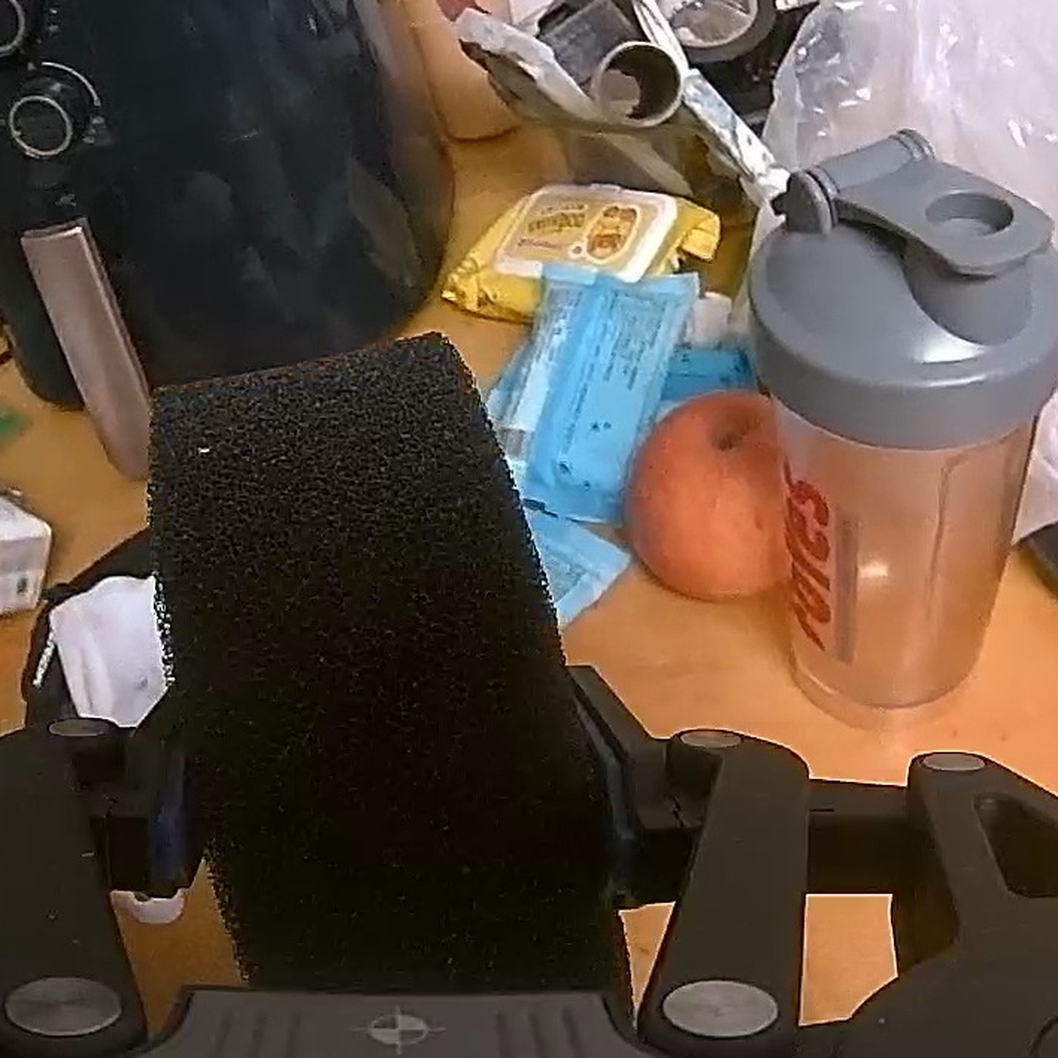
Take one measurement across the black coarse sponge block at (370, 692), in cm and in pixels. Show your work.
Physical span ≈ 4.2 cm
Edge pixels: (182, 733), (562, 652)
Span in the image = √((562 − 182)² + (733 − 652)²) = 389 px
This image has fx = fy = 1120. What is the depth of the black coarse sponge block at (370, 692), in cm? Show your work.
Depth = focal length × physical span / span in the image = 1120 × 4.2 / 389 = 12.1 cm
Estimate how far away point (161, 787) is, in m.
0.104
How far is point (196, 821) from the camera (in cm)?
11.0
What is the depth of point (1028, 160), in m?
0.385
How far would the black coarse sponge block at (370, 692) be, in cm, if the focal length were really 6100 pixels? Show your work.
Depth = focal length × physical span / span in the image = 6100 × 4.2 / 389 = 65.9 cm
